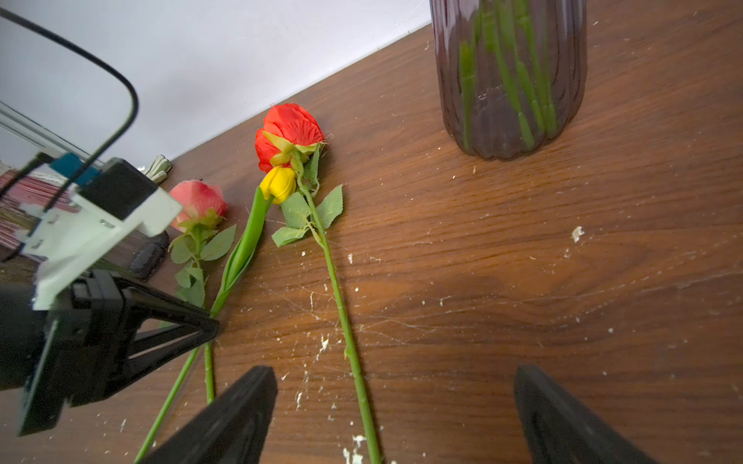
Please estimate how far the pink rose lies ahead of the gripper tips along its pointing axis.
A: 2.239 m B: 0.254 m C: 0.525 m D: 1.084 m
B: 0.254 m

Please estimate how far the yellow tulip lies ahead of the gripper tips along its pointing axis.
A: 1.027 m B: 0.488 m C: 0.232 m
C: 0.232 m

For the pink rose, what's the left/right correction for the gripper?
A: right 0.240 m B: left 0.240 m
B: left 0.240 m

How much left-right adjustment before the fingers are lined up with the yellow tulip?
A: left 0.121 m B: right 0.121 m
A: left 0.121 m

